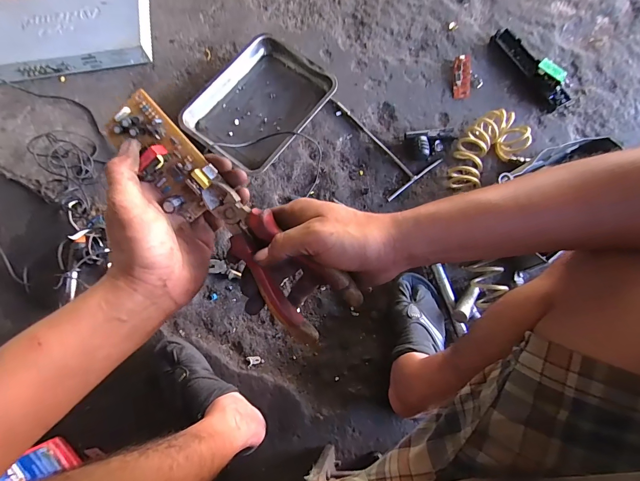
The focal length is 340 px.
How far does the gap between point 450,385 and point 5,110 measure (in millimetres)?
1193

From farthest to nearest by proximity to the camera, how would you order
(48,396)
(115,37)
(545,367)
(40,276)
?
1. (115,37)
2. (40,276)
3. (545,367)
4. (48,396)

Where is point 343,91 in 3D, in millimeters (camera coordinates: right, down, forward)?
(63, -393, 887)

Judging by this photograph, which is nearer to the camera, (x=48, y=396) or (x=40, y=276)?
(x=48, y=396)

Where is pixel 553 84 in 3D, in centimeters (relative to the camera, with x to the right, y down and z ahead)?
(59.2, -39.5, 85.0)

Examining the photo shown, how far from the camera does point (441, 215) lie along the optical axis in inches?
10.66

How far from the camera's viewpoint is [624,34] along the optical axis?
0.92 m

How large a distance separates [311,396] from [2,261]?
758 mm

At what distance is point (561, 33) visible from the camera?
932mm

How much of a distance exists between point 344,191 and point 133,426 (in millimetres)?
685

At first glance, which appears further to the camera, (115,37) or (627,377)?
(115,37)

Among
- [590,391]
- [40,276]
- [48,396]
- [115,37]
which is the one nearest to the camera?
[48,396]

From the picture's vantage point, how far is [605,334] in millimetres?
256

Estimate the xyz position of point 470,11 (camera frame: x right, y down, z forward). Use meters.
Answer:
(0.426, -0.651, 0.951)

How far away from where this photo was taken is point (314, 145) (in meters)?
0.85

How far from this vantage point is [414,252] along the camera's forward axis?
28.2 centimetres

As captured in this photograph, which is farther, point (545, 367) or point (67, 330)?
point (545, 367)

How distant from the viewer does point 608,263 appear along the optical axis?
26.3 centimetres

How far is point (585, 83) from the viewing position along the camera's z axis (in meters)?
0.90

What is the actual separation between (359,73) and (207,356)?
2.625ft

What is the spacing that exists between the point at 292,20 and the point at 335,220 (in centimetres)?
90.6

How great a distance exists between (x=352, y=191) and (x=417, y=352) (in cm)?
39.8

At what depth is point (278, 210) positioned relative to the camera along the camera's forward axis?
0.31 meters
